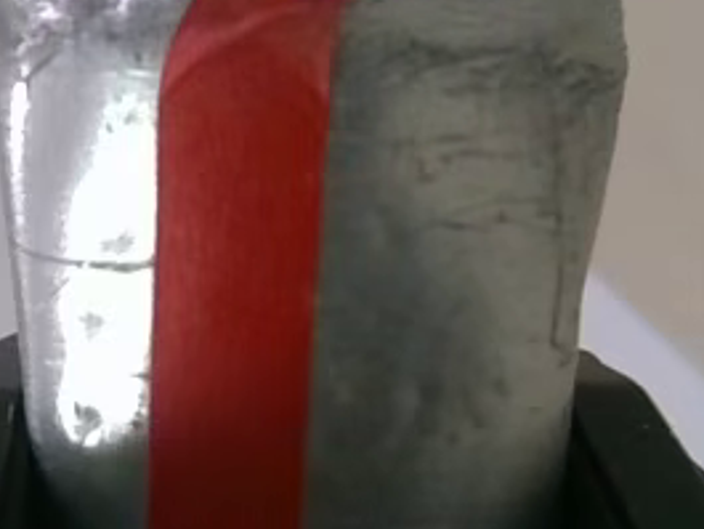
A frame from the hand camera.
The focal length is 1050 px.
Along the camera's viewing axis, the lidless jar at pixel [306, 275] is 60 mm out.
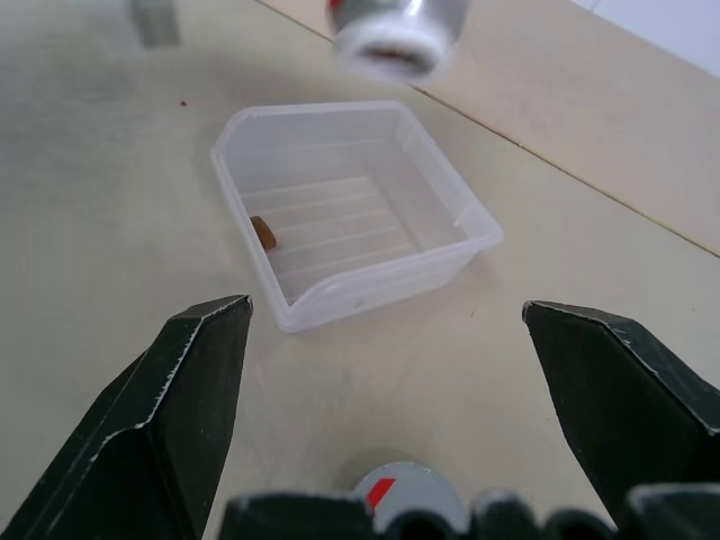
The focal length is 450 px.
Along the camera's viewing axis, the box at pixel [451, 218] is 268 mm out.
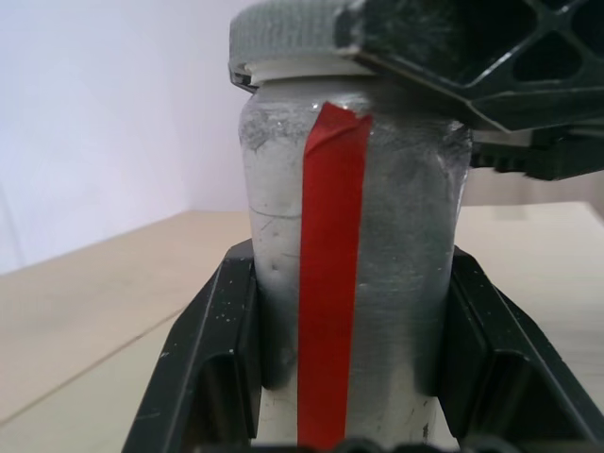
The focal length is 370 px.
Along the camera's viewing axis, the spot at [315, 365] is 67 mm out.
